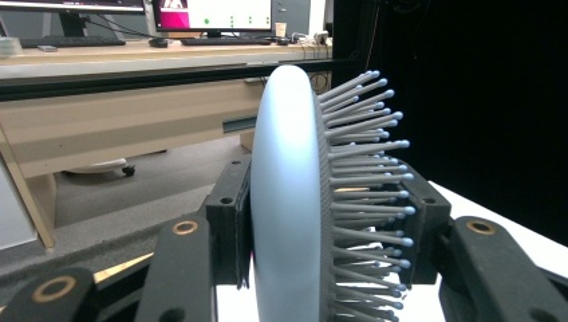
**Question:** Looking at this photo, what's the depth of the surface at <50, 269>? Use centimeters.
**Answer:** 109.7 centimeters

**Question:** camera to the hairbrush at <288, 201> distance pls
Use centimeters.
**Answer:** 7.0 centimeters

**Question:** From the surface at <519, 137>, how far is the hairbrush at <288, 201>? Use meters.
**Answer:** 1.243 meters

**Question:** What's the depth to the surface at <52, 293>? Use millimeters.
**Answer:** 52 millimeters

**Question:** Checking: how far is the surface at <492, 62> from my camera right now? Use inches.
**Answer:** 40.2 inches

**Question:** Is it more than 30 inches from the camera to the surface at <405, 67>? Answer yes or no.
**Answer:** Yes

